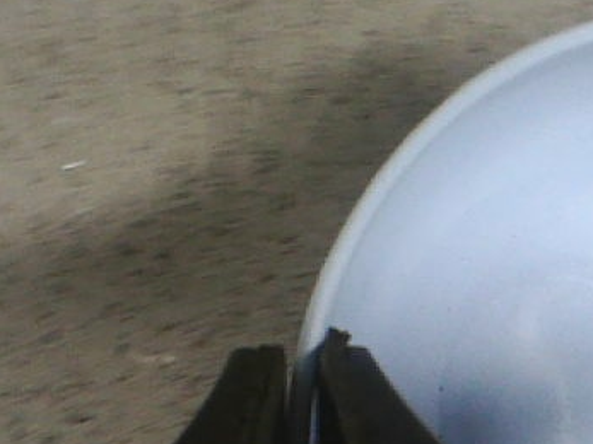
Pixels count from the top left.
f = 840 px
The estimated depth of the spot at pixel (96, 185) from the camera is 25.6 cm.
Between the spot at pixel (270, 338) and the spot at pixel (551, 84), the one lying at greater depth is the spot at pixel (270, 338).
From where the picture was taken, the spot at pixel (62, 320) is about 24.8 cm away.
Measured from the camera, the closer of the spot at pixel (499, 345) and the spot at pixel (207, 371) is the spot at pixel (499, 345).
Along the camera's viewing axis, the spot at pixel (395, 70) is 27.1 cm out.
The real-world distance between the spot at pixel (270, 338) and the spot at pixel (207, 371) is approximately 2.1 cm.
